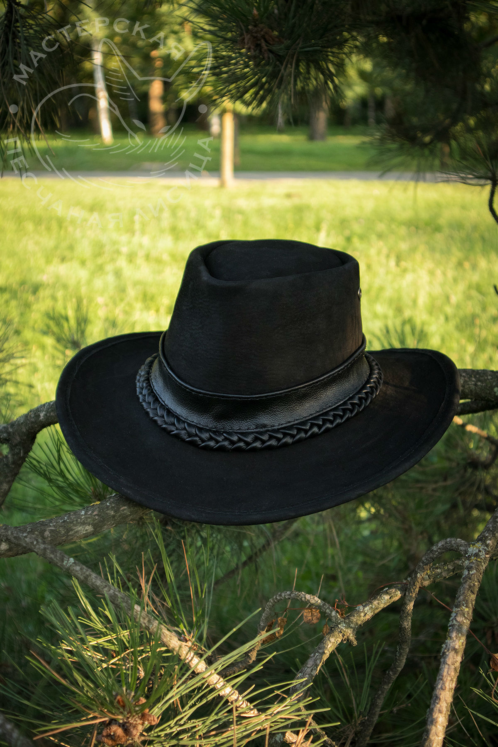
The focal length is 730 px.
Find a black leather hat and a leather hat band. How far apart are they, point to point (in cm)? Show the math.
Black leather hat: at (256, 392), depth: about 61.5 cm
Leather hat band: at (257, 410), depth: about 61.6 cm
Offset in the image plane: about 1.5 cm
Depth offset = 61.6 - 61.5 = 0.1 cm
Total distance = sqrt(offset in the image plane^2 + depth offset^2) = sqrt(1.5^2 + 0.1^2) = 1.5 cm
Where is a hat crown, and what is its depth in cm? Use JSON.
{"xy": [263, 316], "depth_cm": 60.5}
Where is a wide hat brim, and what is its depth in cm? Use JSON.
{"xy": [262, 472], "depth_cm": 59.6}
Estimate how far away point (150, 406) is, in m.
0.661
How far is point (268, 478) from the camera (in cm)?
59.0
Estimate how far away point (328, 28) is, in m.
0.723
